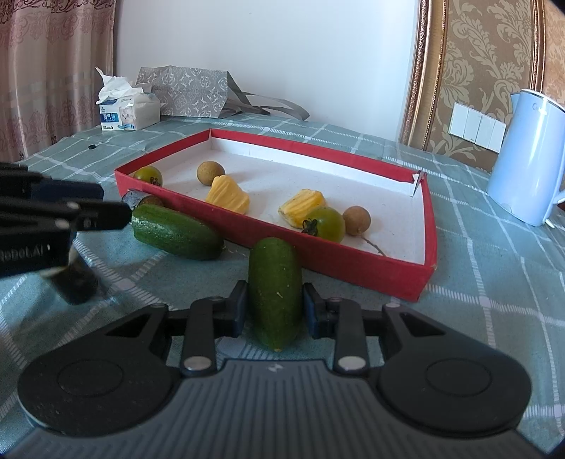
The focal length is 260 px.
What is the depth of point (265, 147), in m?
0.361
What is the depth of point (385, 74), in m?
0.627
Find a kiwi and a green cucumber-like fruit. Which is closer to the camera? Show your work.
Kiwi: at (208, 169), depth ≈ 27.6 cm
Green cucumber-like fruit: at (163, 228), depth ≈ 18.3 cm
Compare the depths: 18.3 < 27.6
Closer: green cucumber-like fruit
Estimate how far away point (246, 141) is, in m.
0.370
